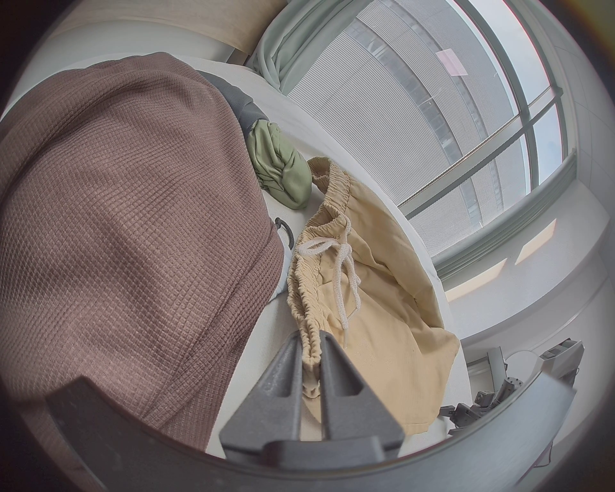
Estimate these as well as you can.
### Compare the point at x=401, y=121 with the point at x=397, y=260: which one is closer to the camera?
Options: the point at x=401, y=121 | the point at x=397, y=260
the point at x=397, y=260

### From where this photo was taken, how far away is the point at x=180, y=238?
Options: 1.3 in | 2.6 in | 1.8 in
2.6 in

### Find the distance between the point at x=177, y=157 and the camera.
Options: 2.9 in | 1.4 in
2.9 in

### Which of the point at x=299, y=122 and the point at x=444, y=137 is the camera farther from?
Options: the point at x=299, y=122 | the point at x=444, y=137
the point at x=444, y=137

